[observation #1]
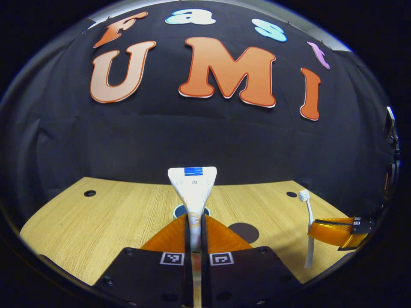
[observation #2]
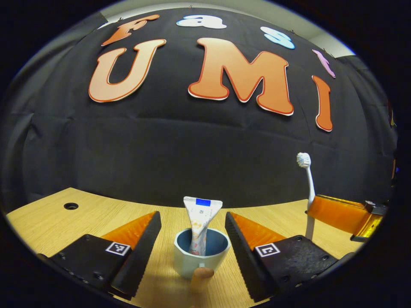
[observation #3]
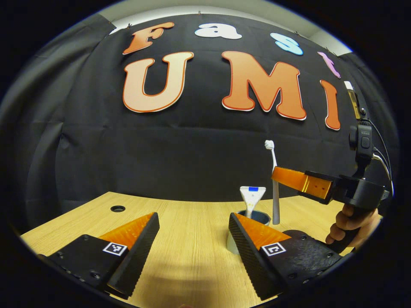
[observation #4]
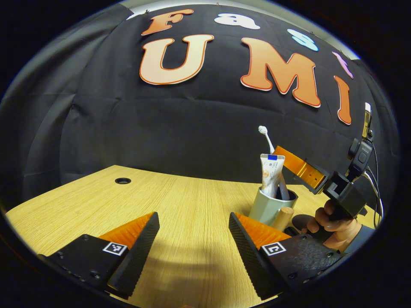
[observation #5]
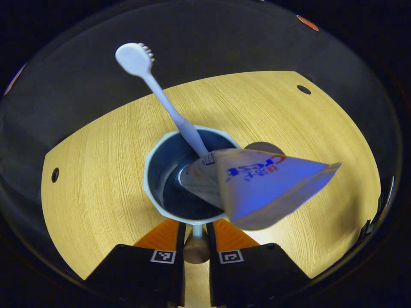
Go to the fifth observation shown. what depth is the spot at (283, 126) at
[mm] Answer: It's roughly 302 mm from the lens.
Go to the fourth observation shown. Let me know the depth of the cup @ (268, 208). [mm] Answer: 223 mm, roughly.
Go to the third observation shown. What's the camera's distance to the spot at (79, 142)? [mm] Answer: I'd estimate 426 mm.
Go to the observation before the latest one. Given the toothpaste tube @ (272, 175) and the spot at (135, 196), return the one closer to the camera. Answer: The toothpaste tube @ (272, 175) is the nearer one.
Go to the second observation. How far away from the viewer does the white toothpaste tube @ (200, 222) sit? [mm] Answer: It's roughly 154 mm from the lens.
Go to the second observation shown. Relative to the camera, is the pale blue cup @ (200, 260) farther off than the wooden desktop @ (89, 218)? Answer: No
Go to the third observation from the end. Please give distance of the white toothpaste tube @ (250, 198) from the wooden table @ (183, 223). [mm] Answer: approx 251 mm
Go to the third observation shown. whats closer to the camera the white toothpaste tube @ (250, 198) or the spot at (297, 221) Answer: The white toothpaste tube @ (250, 198) is closest.
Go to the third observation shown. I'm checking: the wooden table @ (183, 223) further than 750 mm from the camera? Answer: No
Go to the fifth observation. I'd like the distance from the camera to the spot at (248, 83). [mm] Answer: 357 mm.
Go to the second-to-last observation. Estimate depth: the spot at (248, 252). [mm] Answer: It's roughly 77 mm from the lens.
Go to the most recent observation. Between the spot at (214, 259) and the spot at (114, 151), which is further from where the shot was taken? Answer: The spot at (114, 151), I'd say.
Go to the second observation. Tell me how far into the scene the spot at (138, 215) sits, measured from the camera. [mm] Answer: Maybe 361 mm.
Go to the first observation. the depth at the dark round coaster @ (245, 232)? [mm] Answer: The camera is 330 mm from the dark round coaster @ (245, 232).
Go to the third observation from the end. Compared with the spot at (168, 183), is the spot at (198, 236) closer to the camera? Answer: Yes
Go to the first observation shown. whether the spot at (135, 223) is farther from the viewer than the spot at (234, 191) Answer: No
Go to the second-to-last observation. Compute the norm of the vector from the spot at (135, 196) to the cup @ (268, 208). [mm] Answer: Straight line: 352 mm.
